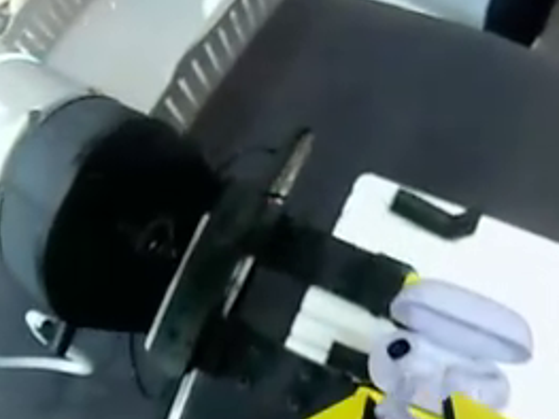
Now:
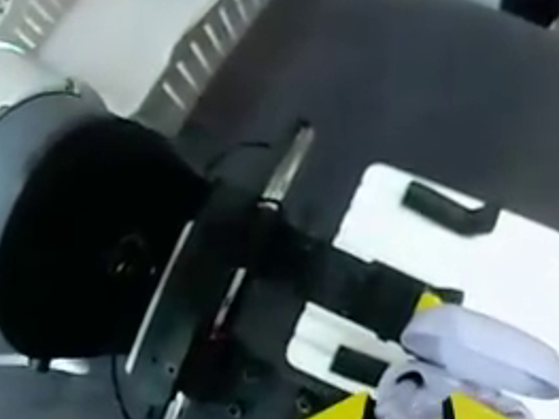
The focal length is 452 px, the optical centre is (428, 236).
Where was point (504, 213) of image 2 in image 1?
[485, 218]
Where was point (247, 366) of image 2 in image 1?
[257, 340]
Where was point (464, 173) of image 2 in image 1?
[448, 182]
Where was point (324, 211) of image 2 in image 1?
[318, 214]
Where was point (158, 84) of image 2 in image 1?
[161, 99]
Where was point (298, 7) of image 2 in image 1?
[292, 28]
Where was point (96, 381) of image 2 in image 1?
[99, 382]
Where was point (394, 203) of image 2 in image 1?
[382, 209]
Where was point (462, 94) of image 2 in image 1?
[446, 109]
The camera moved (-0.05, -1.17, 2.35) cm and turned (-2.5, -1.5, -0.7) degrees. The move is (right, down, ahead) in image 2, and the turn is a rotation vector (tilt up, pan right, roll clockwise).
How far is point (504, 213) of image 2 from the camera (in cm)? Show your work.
Match in image 1: (485, 218)
Lens distortion: small
Without the rotation = (485, 218) rotated by (2.5, 1.5, 0.7) degrees = (498, 199)
Shift in y = 199 − 213 = -14 px
Pixels from centre = 199 − 236 = -37 px
Depth = (focal length × move down − pixels from centre × move ahead) / shift = (452 × (-1.17) − (-37) × 2.35) / (-14) = (-528.84 − (-86.95)) / (-14) = -441.89 / (-14) = 31.6 cm
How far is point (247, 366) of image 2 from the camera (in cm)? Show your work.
Match in image 1: (257, 340)
Lens distortion: too large to triangulate
Depth by eye ≈ 13.3 cm
